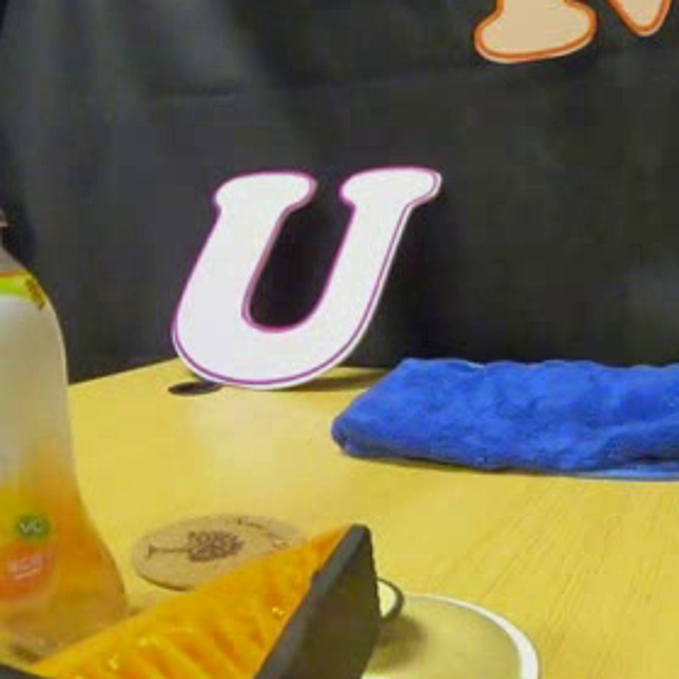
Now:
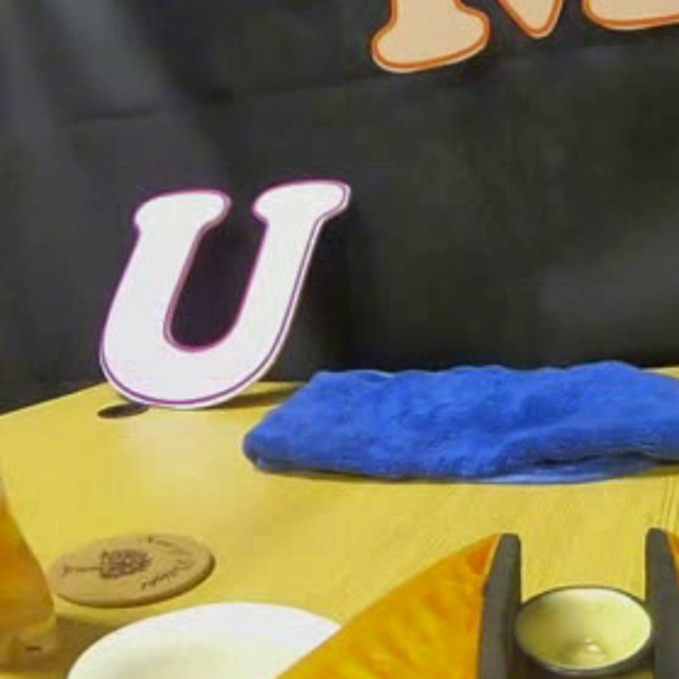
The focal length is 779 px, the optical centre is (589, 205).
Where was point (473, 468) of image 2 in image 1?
[573, 461]
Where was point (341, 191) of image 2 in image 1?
[432, 179]
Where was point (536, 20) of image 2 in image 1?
[643, 18]
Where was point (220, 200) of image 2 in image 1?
[305, 183]
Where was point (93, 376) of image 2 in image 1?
[164, 351]
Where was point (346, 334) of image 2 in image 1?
[423, 323]
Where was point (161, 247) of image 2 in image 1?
[242, 226]
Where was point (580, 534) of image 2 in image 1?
out of view
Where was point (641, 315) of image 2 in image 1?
out of view
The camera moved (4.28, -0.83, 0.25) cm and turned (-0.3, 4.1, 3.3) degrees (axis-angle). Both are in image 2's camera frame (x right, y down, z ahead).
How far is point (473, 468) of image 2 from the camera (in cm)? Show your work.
In image 1: (573, 461)
Lens distortion: too large to triangulate
Depth: about 50.5 cm
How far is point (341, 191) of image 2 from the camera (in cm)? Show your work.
In image 1: (432, 179)
Lens distortion: too large to triangulate
Depth: about 88.3 cm
